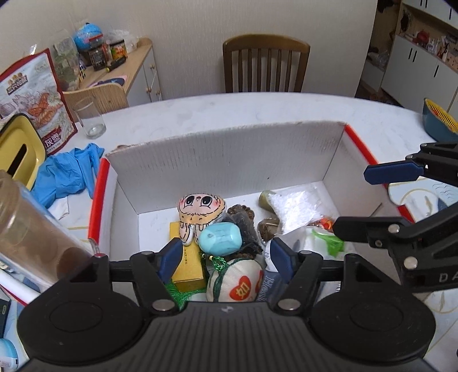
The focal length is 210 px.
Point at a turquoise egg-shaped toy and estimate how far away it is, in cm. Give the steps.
Pixel: (219, 239)
Edge pixels: (198, 244), (240, 234)
Size in the image = √((240 - 198)² + (244 - 234)²) = 43 px
True size ≈ 3.9 cm
Distance = focal length · true size / size in the image = 210 · 3.9 / 43 = 19.0 cm
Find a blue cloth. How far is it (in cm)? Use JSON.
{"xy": [66, 174], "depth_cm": 28.1}
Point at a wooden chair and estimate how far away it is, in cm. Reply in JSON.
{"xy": [266, 44], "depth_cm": 85.3}
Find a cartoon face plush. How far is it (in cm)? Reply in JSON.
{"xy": [200, 210], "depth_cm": 20.7}
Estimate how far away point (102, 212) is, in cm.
16.1
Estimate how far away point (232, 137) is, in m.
0.215
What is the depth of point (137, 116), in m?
0.425
